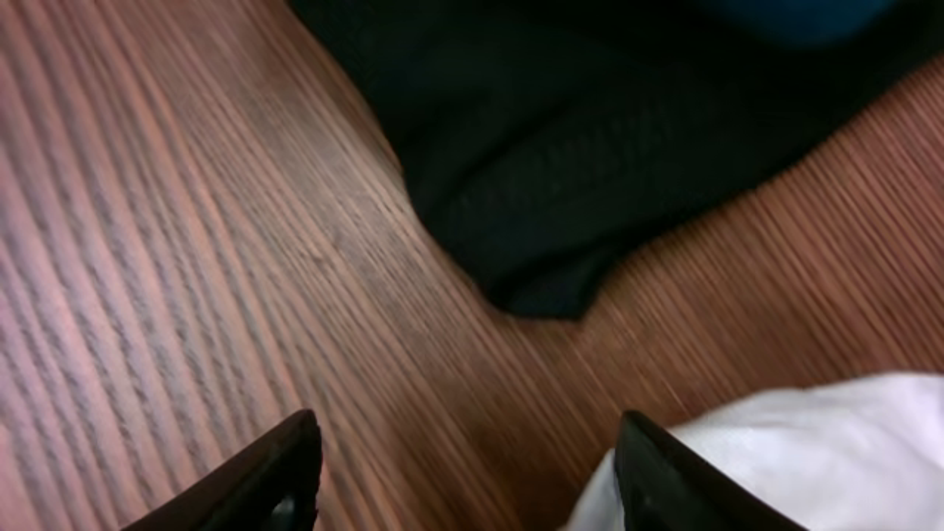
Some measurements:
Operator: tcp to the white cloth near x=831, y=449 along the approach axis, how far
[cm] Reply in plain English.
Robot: In the pointing direction, the distance still to close between the jaws and the white cloth near x=831, y=449 is 1.1 cm.
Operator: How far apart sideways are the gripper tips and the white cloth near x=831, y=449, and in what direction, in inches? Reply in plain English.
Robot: With respect to the gripper tips, the lateral displacement of the white cloth near x=831, y=449 is 3.4 in right.
